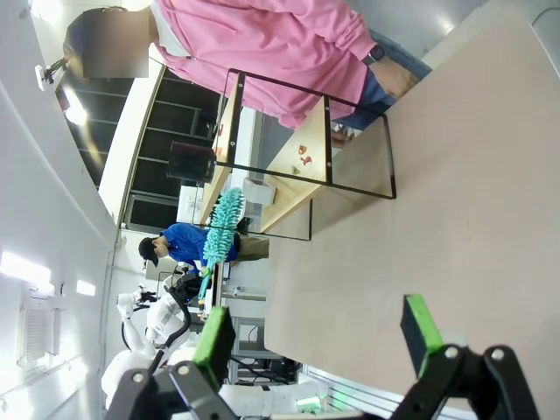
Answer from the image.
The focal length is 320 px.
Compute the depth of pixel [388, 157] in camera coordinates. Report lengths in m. I'd estimate 0.636 metres.
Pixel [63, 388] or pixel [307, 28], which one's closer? Pixel [307, 28] is the nearer one.
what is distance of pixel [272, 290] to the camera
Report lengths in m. Pixel [272, 290] sits about 1.181 metres away.
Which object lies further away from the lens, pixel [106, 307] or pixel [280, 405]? I'd go with pixel [106, 307].
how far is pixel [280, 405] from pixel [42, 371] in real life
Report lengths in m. It's about 2.850 metres.
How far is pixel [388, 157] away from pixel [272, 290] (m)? Somewhere around 0.721 metres.
